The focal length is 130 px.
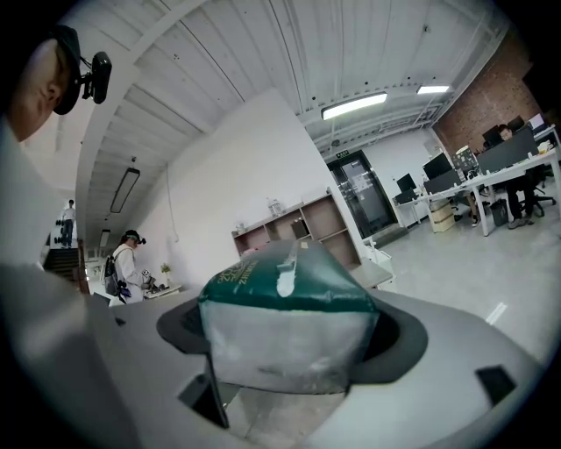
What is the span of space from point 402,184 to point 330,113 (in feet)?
8.288

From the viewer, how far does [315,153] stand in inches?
42.28

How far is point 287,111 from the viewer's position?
116.9cm

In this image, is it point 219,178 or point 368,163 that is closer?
point 219,178

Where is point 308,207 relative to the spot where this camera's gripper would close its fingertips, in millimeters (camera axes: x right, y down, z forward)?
(222, -180, 965)

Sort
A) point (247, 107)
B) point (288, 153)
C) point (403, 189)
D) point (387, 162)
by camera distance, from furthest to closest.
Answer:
point (387, 162), point (403, 189), point (247, 107), point (288, 153)

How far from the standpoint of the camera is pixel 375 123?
2.294m

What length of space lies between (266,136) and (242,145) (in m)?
0.286

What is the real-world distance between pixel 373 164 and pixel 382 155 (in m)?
0.439

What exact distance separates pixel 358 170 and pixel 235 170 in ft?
11.698

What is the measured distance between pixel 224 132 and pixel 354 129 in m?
2.741

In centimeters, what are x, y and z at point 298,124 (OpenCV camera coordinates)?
(15.4, -97.6, 112.8)

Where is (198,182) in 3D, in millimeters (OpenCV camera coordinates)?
(-1025, -485, 1415)

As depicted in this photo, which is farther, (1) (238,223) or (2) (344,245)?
(1) (238,223)

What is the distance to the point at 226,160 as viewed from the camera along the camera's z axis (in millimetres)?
1316

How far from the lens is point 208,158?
4.599 feet

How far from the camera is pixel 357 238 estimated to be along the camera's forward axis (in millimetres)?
950

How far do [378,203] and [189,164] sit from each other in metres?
4.312

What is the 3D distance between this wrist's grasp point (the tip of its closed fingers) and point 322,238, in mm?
899

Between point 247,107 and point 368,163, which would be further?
point 368,163

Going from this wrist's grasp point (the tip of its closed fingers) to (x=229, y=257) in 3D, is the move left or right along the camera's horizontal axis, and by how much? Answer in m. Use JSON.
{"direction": "left", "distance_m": 0.524}

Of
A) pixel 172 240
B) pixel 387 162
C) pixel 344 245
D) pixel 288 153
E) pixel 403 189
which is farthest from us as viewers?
pixel 387 162

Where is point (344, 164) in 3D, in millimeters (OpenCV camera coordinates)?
(1830, -1723, 3516)

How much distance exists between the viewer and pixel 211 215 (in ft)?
4.344

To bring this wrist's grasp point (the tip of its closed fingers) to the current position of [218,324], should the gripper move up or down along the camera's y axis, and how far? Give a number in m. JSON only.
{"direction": "down", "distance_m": 0.019}

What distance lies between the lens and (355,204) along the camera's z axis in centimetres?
341.9

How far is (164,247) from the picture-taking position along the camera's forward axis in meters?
1.569
